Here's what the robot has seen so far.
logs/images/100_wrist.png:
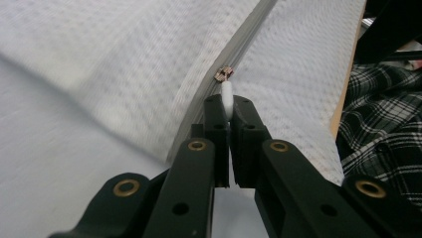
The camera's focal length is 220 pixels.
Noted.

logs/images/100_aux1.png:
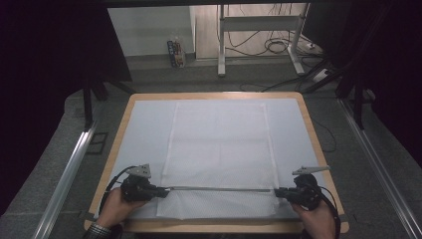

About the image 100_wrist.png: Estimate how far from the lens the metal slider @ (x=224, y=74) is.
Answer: 4.9 inches.
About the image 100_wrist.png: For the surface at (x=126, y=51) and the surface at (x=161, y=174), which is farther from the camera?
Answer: The surface at (x=126, y=51).
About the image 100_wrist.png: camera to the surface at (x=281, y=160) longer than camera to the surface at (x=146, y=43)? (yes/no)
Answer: No.
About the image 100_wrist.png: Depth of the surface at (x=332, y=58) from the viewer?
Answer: 7.6 inches.
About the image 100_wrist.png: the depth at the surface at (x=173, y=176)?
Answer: 2.4 inches.
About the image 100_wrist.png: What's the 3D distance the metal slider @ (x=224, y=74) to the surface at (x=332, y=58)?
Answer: 4.9 inches.
